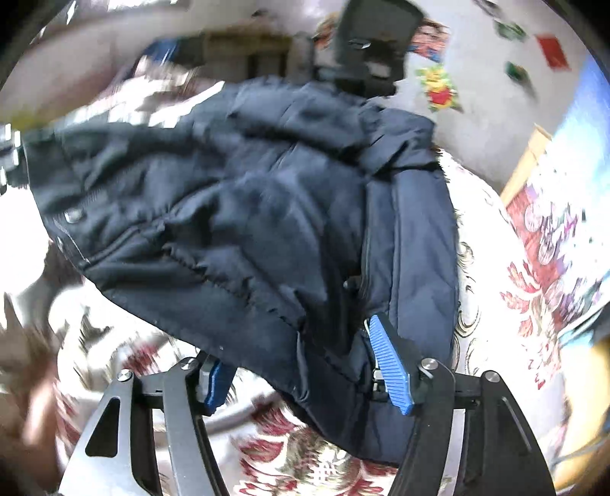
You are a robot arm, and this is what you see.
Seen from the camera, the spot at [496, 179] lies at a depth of 1536 millimetres.
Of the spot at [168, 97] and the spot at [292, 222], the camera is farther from the spot at [168, 97].
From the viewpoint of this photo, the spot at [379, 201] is 215 millimetres away.
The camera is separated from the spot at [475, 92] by 1129 millimetres.
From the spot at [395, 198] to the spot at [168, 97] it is 676 millimetres.
